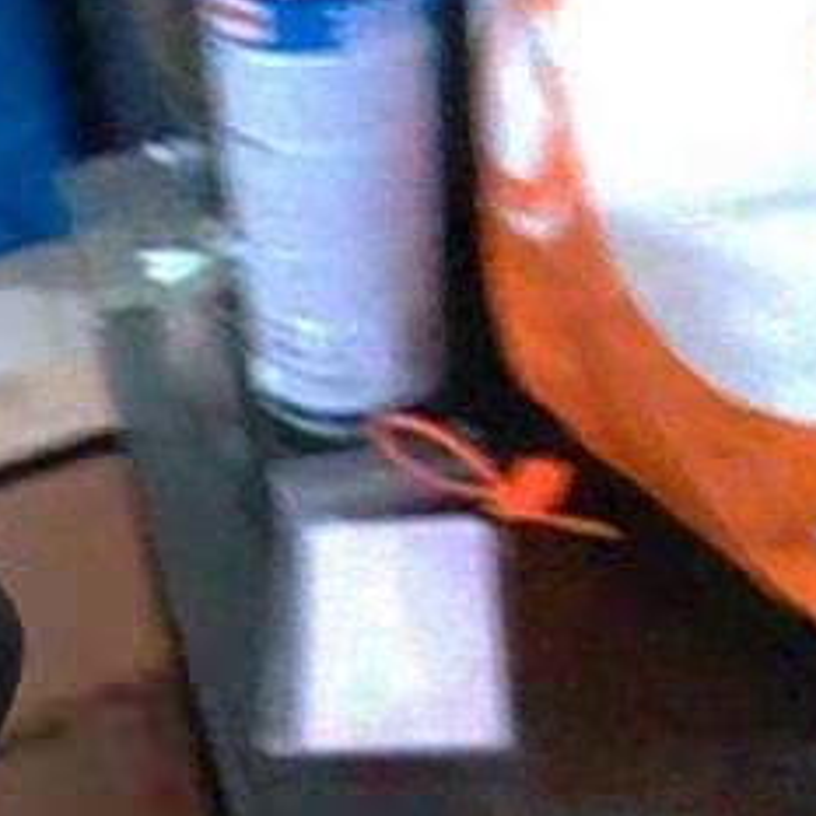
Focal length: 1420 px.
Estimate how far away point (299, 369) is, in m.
0.40
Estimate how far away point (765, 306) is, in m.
0.28
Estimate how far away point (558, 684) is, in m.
0.38
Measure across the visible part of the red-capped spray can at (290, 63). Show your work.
Actual size: about 5.8 cm
Opposite edges: (212, 71), (435, 49)
Size in pixels = sqrt((435 - 212)^2 + (71 - 49)^2) = 224 px
